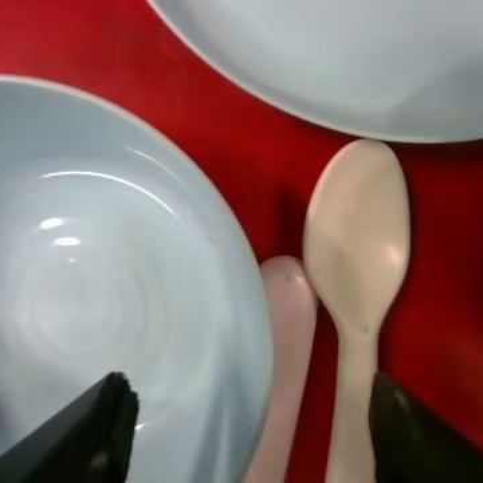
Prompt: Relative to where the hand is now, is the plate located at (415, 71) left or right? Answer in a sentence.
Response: Pretty sure it's right.

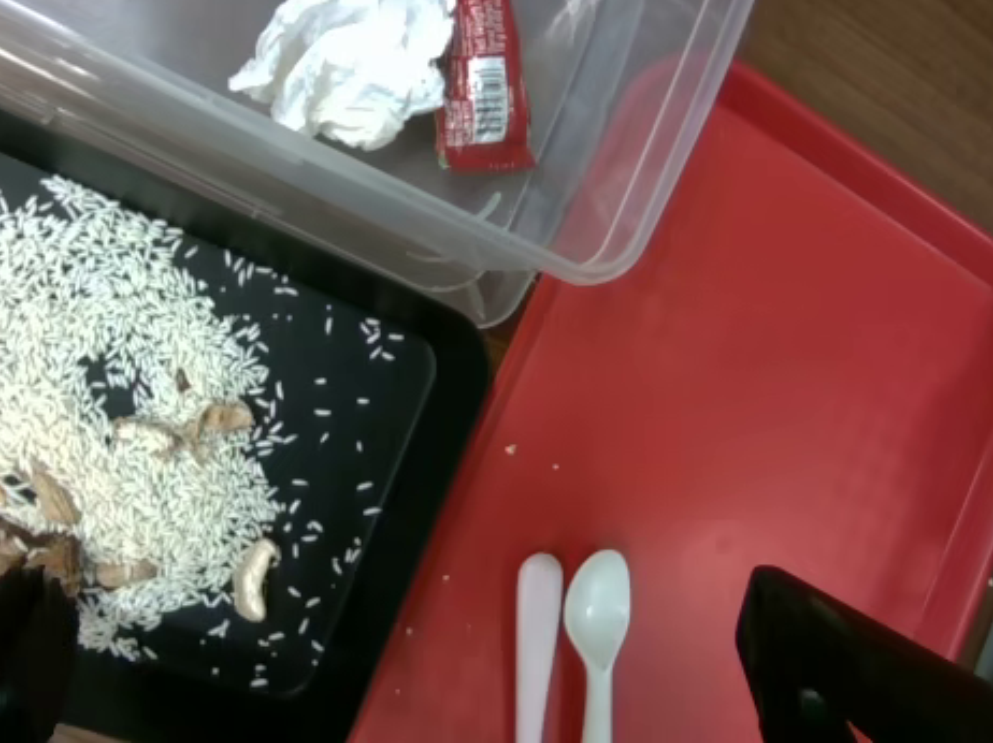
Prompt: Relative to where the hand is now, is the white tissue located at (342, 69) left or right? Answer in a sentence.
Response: Pretty sure it's left.

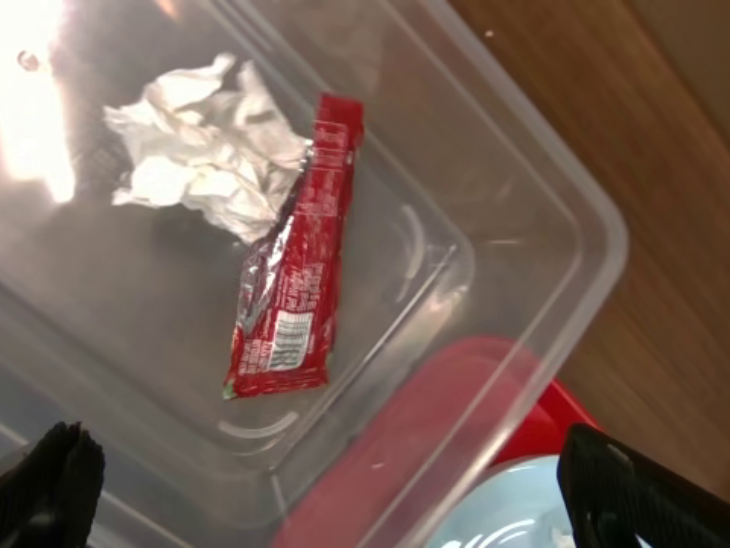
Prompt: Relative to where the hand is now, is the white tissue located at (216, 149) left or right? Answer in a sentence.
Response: Pretty sure it's left.

